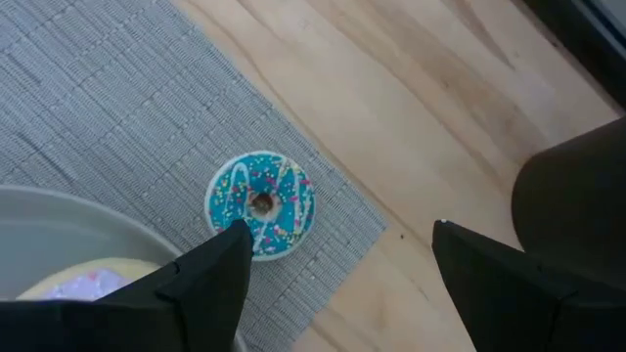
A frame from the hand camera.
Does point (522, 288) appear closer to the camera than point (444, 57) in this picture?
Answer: yes
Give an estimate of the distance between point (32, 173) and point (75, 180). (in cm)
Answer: 1.7 cm
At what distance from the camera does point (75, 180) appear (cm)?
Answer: 13.9 cm
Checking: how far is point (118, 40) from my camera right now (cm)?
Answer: 15.0 cm
